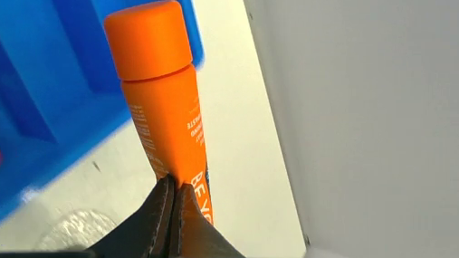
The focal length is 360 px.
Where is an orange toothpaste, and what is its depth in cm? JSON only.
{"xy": [146, 33], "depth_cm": 11.5}
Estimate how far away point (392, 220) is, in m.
0.763
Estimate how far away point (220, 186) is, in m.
0.592
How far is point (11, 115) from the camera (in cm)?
30.3
